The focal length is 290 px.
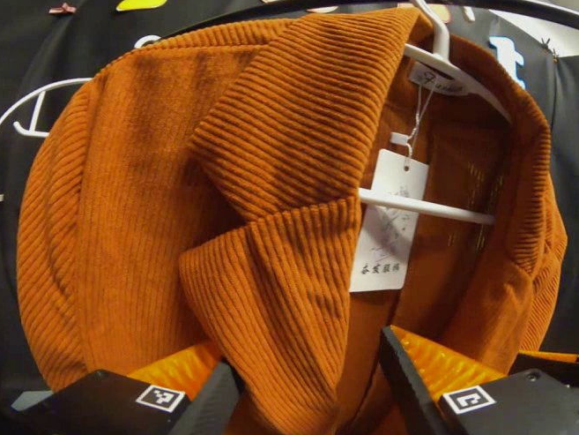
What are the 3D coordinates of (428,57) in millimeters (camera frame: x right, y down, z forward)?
(68, -91, 107)

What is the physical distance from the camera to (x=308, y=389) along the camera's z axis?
94 millimetres

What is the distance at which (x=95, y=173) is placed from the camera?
0.09 m

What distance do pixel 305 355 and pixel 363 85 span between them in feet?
0.36

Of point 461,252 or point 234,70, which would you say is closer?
point 234,70

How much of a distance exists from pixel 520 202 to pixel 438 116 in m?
0.08

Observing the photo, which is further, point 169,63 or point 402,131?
point 402,131

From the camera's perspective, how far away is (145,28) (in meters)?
0.51

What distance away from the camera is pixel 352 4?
14.2 centimetres

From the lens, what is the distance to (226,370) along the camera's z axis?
9.1 cm

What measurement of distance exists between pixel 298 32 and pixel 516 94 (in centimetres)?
12.3

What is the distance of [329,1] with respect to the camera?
14.5 cm

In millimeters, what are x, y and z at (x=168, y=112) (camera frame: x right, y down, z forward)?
(-46, -43, 91)

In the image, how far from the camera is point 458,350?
135mm

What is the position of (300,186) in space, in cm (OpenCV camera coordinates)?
(0.3, -1.1, 8.8)

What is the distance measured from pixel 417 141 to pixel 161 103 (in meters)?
0.13

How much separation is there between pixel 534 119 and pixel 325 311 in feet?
0.50

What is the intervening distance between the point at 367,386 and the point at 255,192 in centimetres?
19.2

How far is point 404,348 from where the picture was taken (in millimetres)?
109

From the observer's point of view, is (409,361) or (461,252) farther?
(461,252)

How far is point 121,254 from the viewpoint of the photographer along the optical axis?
0.322ft
